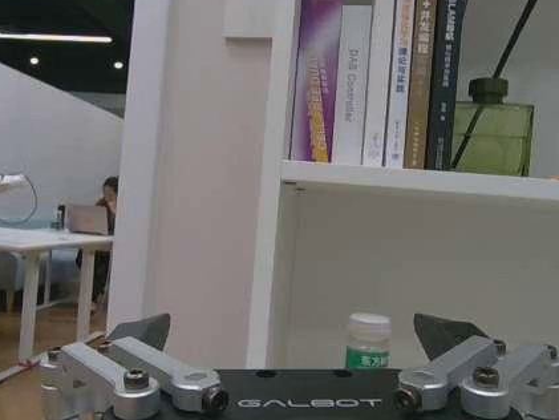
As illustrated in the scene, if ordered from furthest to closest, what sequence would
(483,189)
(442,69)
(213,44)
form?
(213,44) → (442,69) → (483,189)

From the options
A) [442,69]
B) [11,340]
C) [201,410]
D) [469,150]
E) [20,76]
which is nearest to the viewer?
[201,410]

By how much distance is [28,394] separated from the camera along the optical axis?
2.534 metres

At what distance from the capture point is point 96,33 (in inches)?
237.04

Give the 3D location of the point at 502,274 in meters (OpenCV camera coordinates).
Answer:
(0.292, 0.084, 0.690)

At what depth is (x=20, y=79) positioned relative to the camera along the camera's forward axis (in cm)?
459.4

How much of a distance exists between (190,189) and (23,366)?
261.5 cm

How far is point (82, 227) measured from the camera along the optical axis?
4.019 meters

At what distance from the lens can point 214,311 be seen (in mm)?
742

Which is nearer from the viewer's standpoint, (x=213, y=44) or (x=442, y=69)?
(x=442, y=69)

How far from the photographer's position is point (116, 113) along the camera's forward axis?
6016mm

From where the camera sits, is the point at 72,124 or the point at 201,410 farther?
the point at 72,124

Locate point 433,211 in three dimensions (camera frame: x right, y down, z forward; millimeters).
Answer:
(204, 3, 698)

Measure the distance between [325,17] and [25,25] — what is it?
6.689 meters

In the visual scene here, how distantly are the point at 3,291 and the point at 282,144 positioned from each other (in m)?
4.436

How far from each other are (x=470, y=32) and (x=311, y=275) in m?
0.390

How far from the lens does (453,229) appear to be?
2.283ft

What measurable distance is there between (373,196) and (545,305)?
0.262 m

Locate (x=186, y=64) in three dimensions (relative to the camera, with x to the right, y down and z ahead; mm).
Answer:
(-135, -210, 746)

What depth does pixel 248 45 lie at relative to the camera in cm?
73.6

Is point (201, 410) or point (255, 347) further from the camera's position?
point (255, 347)

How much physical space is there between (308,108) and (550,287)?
40.8 centimetres

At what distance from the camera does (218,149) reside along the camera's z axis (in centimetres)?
74.1
